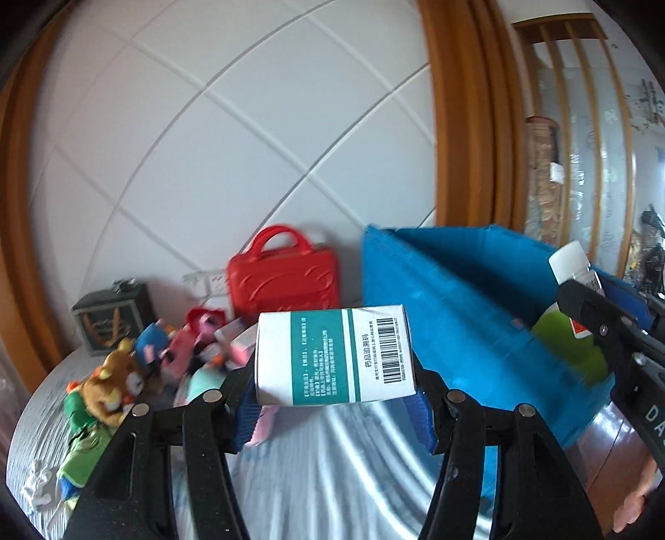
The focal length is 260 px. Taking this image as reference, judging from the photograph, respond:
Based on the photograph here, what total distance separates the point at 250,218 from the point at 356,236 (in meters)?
0.343

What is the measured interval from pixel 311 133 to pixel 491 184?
2.118 feet

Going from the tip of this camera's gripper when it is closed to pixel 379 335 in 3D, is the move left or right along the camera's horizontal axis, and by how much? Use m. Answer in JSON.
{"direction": "right", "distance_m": 0.018}

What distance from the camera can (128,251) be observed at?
599 millimetres

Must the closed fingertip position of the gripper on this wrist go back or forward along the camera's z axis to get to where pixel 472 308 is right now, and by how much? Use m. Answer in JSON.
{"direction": "forward", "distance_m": 0.096}

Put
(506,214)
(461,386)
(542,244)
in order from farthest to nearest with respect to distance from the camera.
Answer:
(506,214), (542,244), (461,386)

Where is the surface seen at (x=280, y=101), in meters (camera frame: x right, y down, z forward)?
(-0.147, -0.518, 0.600)

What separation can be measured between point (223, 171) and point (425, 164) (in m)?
0.674

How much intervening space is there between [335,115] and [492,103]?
24.55 inches

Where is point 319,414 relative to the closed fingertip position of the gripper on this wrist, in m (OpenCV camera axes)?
(-0.023, 0.227, 0.319)

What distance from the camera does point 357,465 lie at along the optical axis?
0.335 m

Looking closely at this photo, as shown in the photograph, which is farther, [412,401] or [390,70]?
[390,70]

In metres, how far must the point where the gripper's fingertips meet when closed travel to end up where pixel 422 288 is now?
0.224

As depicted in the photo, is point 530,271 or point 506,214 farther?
point 506,214

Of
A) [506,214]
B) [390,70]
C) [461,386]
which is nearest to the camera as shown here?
[461,386]

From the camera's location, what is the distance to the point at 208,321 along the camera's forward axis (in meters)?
0.527

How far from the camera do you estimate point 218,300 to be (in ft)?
2.439

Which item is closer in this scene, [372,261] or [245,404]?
[245,404]

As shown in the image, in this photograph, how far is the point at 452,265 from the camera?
26.02 inches

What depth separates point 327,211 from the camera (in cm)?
76.4

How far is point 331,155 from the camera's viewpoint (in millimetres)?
706

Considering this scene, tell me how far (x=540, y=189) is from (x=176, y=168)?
1.485 metres

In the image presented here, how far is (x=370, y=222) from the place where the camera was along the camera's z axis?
32.35 inches

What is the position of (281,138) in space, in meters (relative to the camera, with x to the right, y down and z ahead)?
(-0.145, -0.409, 0.643)

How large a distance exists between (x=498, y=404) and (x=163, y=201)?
0.831m

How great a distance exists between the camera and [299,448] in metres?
0.376

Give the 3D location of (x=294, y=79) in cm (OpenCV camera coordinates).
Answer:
(-11.1, -59.9, 58.0)
